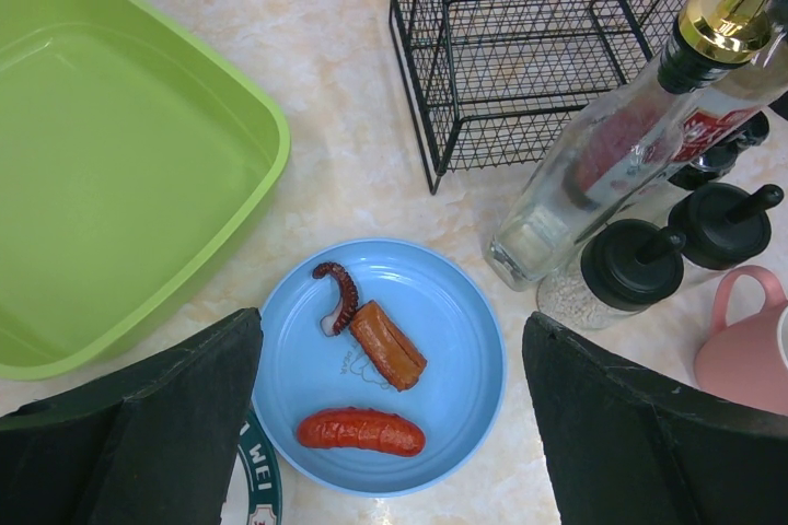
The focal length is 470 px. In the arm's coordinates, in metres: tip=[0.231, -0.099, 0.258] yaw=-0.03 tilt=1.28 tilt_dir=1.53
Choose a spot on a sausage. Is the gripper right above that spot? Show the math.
Sausage: pixel (364, 429)
Where the gripper would land: (368, 406)
Error right in the picture ≈ -0.003 m
Error up in the picture ≈ -0.016 m
Picture right, in the arm's axes = (cos(yaw), sin(yaw)) = (cos(-0.03), sin(-0.03)) = (1.000, -0.030)
Picture up, in the arm's axes = (-sin(yaw), cos(yaw)) = (0.030, 1.000)
Move = error right · picture right + error up · picture up = -0.003 · (1.000, -0.030) + (-0.016) · (0.030, 1.000) = (-0.003, -0.016) m
Goal = tip + move = (0.231, -0.099) + (-0.003, -0.016) = (0.228, -0.115) m
Length of the move = √((-0.003)² + (-0.016)²) = 0.016 m
Lined up (within 0.02 m)? 0.016 < 0.02, so yes
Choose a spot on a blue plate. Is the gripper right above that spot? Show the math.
Blue plate: pixel (316, 372)
Where the gripper would land: (368, 406)
Error right in the picture ≈ -0.042 m
Error up in the picture ≈ 0.028 m
Picture right, in the arm's axes = (cos(yaw), sin(yaw)) = (cos(-0.03), sin(-0.03)) = (1.000, -0.030)
Picture up, in the arm's axes = (-sin(yaw), cos(yaw)) = (0.030, 1.000)
Move = error right · picture right + error up · picture up = -0.042 · (1.000, -0.030) + 0.028 · (0.030, 1.000) = (-0.041, 0.029) m
Goal = tip + move = (0.231, -0.099) + (-0.041, 0.029) = (0.190, -0.070) m
Length of the move = √((-0.041)² + 0.029²) = 0.050 m
Lined up (within 0.02 m)? 0.050 ≥ 0.02, so no
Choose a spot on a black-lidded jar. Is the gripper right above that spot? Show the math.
Black-lidded jar: pixel (623, 273)
Where the gripper would land: (368, 406)
Error right in the picture ≈ 0.164 m
Error up in the picture ≈ 0.077 m
Picture right, in the arm's axes = (cos(yaw), sin(yaw)) = (cos(-0.03), sin(-0.03)) = (1.000, -0.030)
Picture up, in the arm's axes = (-sin(yaw), cos(yaw)) = (0.030, 1.000)
Move = error right · picture right + error up · picture up = 0.164 · (1.000, -0.030) + 0.077 · (0.030, 1.000) = (0.166, 0.072) m
Goal = tip + move = (0.231, -0.099) + (0.166, 0.072) = (0.397, -0.027) m
Length of the move = √(0.166² + 0.072²) = 0.181 m
Lined up (within 0.02 m)? 0.181 ≥ 0.02, so no
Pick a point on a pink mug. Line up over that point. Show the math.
Pink mug: pixel (771, 358)
Where the gripper would land: (368, 406)
Error right in the picture ≈ 0.269 m
Error up in the picture ≈ 0.027 m
Picture right, in the arm's axes = (cos(yaw), sin(yaw)) = (cos(-0.03), sin(-0.03)) = (1.000, -0.030)
Picture up, in the arm's axes = (-sin(yaw), cos(yaw)) = (0.030, 1.000)
Move = error right · picture right + error up · picture up = 0.269 · (1.000, -0.030) + 0.027 · (0.030, 1.000) = (0.270, 0.019) m
Goal = tip + move = (0.231, -0.099) + (0.270, 0.019) = (0.501, -0.080) m
Length of the move = √(0.270² + 0.019²) = 0.271 m
Lined up already (within 0.02 m)? 0.271 ≥ 0.02, so no
